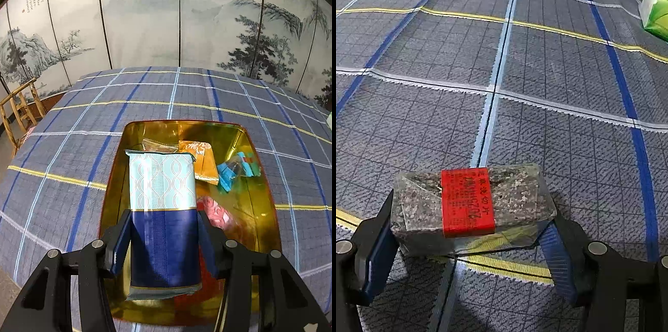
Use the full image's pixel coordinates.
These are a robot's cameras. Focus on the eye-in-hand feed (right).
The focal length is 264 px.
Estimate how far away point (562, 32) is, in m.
0.23
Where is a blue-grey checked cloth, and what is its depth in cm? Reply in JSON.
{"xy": [554, 112], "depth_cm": 16.6}
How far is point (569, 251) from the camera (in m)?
0.07
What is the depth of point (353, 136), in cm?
15.5
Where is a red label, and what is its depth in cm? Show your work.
Pixel: (468, 206)
Endpoints: (441, 204), (491, 200)
Span in pixels = √((491 - 441)² + (204 - 200)²) = 50 px
Actual span ≈ 1.8 cm
Distance = focal length · actual span / span in pixels = 264 · 1.8 / 50 = 9.5 cm
